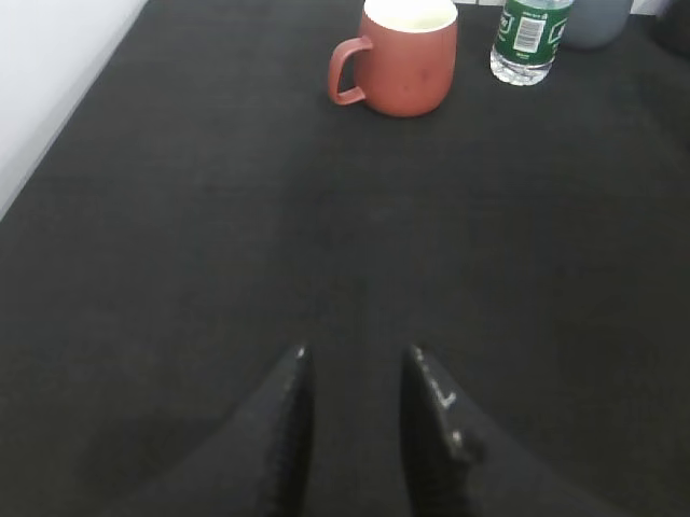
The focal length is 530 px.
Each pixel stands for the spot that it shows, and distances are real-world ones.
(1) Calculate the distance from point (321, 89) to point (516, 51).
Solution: I get 18.0 cm.
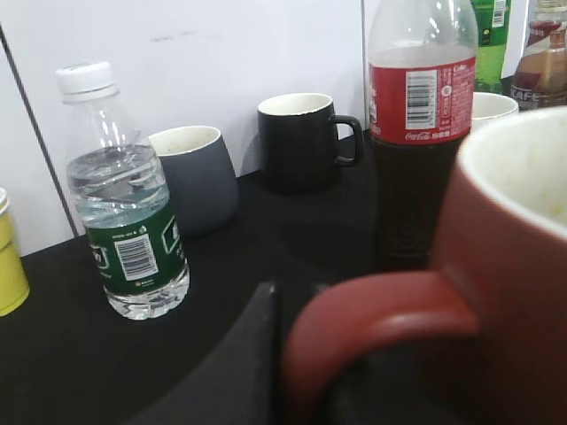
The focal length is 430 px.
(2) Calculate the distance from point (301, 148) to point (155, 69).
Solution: I get 16.2 cm.
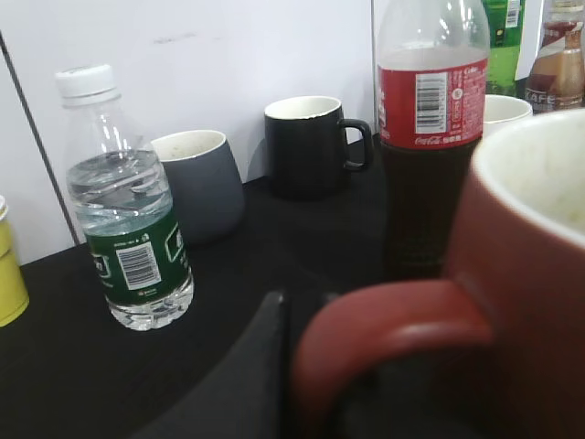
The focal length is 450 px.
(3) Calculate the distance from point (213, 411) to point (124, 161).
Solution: I get 22.8 cm.
